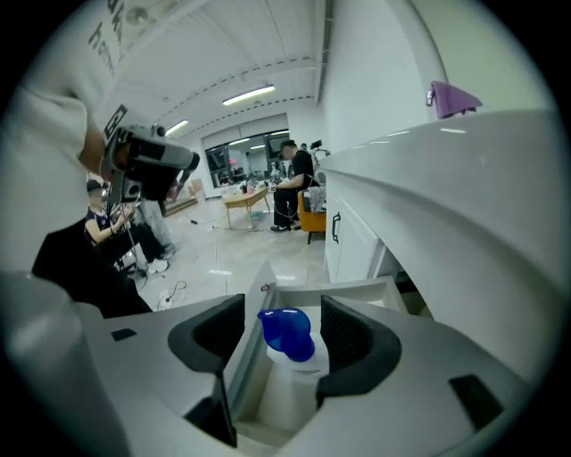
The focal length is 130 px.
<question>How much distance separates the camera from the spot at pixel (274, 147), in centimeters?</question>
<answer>395.8</answer>
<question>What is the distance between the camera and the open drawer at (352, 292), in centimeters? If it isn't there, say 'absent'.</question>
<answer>22.7</answer>
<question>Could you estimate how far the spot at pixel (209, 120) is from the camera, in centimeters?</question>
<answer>334.2</answer>
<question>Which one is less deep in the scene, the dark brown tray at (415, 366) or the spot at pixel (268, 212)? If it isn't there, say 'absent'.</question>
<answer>absent</answer>
